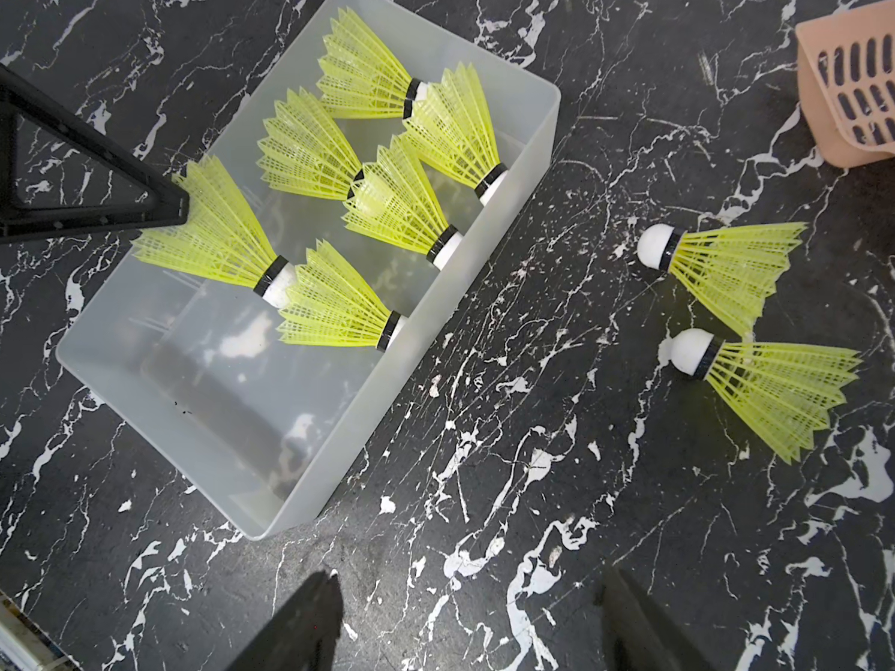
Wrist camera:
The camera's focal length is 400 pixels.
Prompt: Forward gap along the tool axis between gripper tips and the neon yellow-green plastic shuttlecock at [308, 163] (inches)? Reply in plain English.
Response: Only counting the approach direction, the neon yellow-green plastic shuttlecock at [308, 163] is forward of the fingertip plane by 8.6 in.

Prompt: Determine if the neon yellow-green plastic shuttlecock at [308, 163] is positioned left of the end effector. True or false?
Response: true

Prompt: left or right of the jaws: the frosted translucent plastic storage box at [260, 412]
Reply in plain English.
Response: Relative to the end effector, the frosted translucent plastic storage box at [260, 412] falls on the left.

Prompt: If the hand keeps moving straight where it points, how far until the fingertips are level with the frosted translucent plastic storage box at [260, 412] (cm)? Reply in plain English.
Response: Along where the gripper points, the separation between its tips and the frosted translucent plastic storage box at [260, 412] is 16.8 cm.

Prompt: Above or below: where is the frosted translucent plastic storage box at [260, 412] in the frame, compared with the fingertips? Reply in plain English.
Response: The frosted translucent plastic storage box at [260, 412] appears above the fingertips in the frame.

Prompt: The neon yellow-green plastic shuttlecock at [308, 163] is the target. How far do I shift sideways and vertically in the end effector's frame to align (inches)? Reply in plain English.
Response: The alignment correction needed for the neon yellow-green plastic shuttlecock at [308, 163] in the tool frame is 4.1 in to the left and 3.1 in up.

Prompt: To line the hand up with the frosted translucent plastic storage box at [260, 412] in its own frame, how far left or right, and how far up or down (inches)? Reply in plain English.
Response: The alignment correction needed for the frosted translucent plastic storage box at [260, 412] in the gripper frame is 5.7 in to the left and 2.5 in down.

